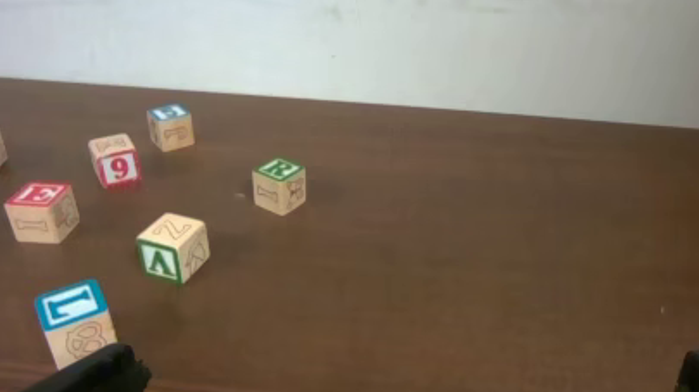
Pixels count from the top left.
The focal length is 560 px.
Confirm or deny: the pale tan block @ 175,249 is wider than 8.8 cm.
No.

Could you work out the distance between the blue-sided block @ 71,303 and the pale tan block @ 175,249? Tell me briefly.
Going straight from the blue-sided block @ 71,303 to the pale tan block @ 175,249 covers 6.4 cm.

